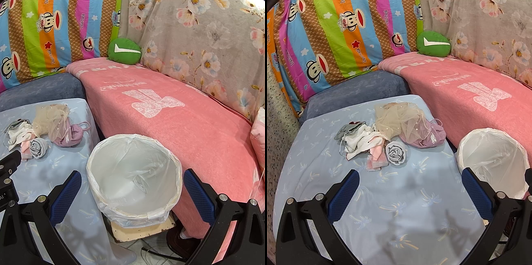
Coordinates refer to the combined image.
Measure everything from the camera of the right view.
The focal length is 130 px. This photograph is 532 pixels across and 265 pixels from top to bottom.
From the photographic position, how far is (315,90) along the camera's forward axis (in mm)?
817

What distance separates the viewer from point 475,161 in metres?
0.43

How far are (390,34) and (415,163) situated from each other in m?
1.08

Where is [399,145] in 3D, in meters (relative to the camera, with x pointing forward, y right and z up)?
(0.297, -0.001, -0.031)

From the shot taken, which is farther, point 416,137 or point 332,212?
point 416,137

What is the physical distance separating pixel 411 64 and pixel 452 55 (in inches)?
22.40

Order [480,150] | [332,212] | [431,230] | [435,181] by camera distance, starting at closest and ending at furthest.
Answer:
[332,212]
[431,230]
[435,181]
[480,150]

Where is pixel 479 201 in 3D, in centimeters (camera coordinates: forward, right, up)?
(6.8, 5.8, -5.2)

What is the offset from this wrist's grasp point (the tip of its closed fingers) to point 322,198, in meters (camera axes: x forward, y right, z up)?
(-0.064, -0.066, -0.009)

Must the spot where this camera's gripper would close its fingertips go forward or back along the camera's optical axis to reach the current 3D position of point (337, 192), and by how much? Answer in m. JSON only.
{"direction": "back", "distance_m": 0.054}

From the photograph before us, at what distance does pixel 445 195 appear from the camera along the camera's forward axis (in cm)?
24.1

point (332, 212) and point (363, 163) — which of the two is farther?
point (363, 163)

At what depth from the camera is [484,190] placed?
0.220 feet

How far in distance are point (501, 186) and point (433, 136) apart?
13.75 inches

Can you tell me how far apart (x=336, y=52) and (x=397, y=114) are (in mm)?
826

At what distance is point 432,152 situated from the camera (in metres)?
0.33

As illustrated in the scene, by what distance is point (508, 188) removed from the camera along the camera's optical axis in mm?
268

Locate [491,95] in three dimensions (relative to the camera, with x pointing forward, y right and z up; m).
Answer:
(0.441, 0.415, 0.172)

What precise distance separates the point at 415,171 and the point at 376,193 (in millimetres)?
109

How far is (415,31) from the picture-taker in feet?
3.12

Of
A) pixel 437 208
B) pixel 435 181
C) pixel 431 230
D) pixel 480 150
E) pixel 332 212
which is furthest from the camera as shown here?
pixel 480 150

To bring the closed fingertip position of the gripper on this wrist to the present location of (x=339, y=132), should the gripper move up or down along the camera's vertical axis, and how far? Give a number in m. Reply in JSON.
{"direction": "up", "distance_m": 0.037}

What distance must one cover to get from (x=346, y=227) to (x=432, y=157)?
0.29 meters

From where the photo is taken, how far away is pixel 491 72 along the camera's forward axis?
2.187 ft

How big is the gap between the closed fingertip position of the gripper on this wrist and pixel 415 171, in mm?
182

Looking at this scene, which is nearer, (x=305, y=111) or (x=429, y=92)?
(x=429, y=92)

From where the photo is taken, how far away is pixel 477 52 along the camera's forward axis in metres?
0.77
